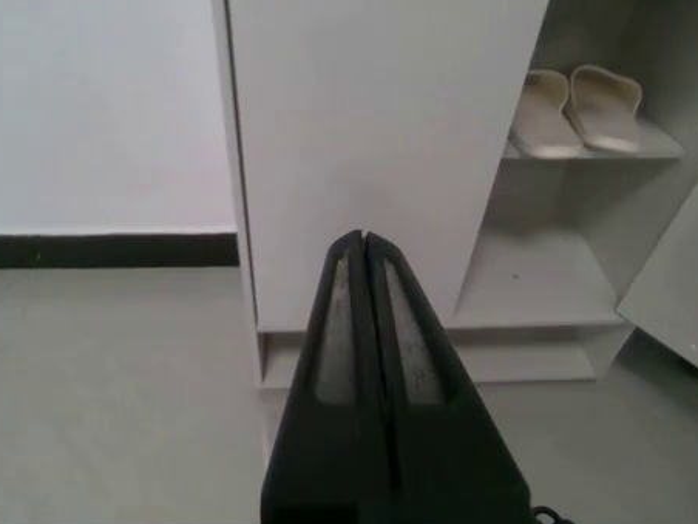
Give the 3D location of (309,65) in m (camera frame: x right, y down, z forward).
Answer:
(-0.031, -0.148, 0.384)

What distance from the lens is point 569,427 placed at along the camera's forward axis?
0.691 metres

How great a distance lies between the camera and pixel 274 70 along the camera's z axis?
38.2cm

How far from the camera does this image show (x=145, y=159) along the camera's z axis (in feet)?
2.345

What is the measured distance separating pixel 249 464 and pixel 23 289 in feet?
1.568

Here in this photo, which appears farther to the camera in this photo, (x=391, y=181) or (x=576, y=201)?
(x=576, y=201)

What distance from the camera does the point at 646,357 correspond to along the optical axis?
78.1 cm

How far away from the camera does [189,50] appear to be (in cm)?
62.1

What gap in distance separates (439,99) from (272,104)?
13.6 centimetres

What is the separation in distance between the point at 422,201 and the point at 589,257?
0.369 metres

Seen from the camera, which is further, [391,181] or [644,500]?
[644,500]

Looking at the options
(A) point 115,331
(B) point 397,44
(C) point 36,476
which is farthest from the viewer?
(A) point 115,331

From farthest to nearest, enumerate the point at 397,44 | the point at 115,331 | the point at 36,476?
1. the point at 115,331
2. the point at 36,476
3. the point at 397,44

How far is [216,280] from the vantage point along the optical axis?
817 mm

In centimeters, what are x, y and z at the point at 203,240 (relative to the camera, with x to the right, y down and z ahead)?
(-23.8, -3.5, 80.9)

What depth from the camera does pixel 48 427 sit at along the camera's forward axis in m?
0.627

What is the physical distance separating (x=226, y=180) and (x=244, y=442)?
373mm

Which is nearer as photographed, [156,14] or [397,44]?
[397,44]

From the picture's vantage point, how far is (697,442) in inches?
27.19

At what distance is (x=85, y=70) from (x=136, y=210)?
217 mm

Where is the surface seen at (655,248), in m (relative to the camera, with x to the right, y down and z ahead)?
(0.345, -0.016, 0.590)

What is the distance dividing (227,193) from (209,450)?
0.368m

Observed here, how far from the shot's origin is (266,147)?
0.423 meters
